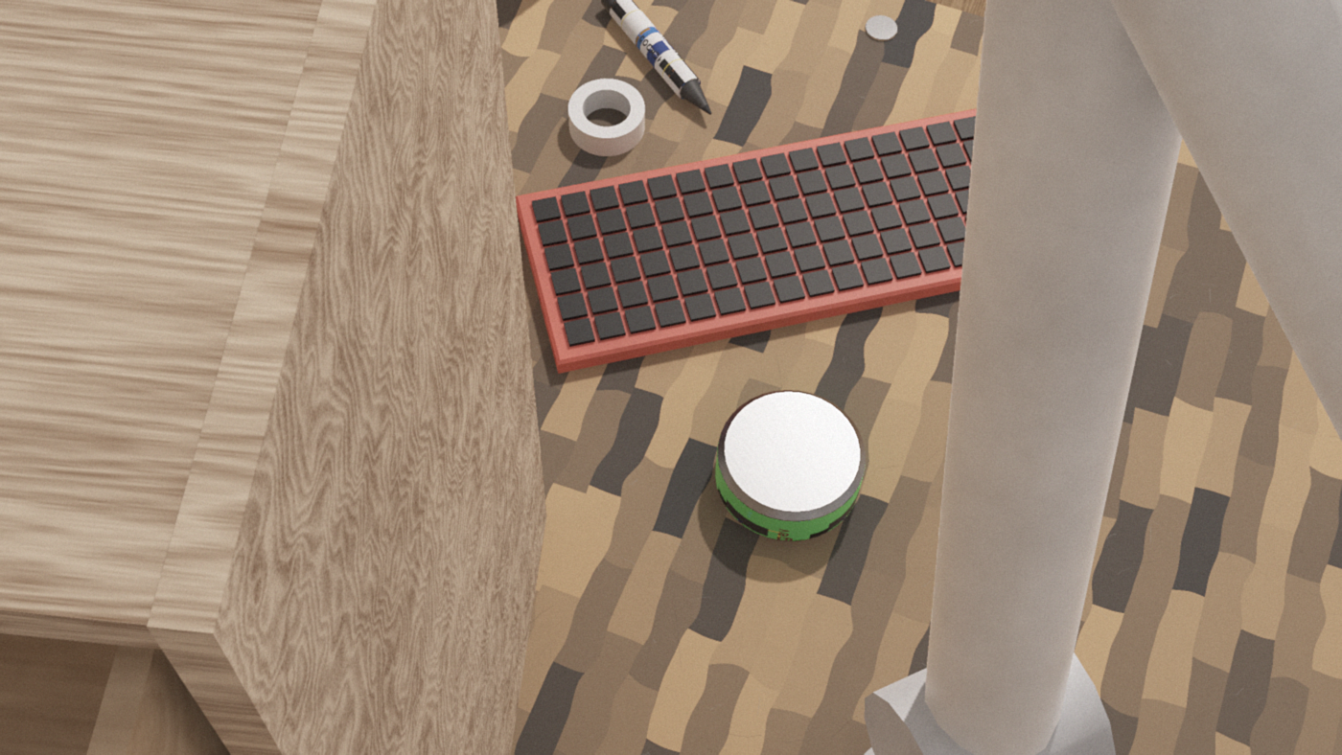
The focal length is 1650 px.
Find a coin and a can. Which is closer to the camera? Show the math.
Coin: at (881, 28), depth ≈ 115.1 cm
Can: at (789, 465), depth ≈ 93.6 cm
Comparison: 93.6 < 115.1
Answer: can
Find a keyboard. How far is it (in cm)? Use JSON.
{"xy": [750, 240], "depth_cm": 103.8}
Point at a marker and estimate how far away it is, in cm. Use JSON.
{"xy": [658, 51], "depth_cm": 111.6}
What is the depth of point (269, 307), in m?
0.361
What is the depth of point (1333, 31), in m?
0.366
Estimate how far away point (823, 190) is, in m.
1.060
